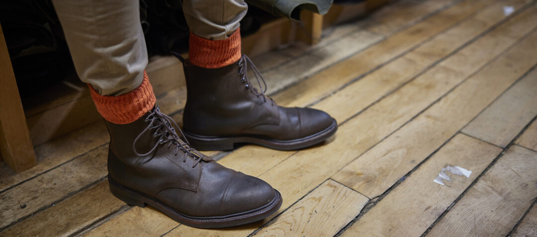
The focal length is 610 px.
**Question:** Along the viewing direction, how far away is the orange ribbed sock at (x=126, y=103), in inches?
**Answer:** It's roughly 38.0 in from the lens.

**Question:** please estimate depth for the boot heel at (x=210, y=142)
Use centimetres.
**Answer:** About 122.9 cm.

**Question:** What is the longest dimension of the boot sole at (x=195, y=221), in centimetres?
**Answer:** Maybe 27.9 cm.

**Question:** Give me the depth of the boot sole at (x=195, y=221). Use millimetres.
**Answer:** Depth: 1034 mm.

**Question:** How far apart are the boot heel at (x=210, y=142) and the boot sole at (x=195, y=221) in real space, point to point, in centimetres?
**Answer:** roughly 23.2 cm

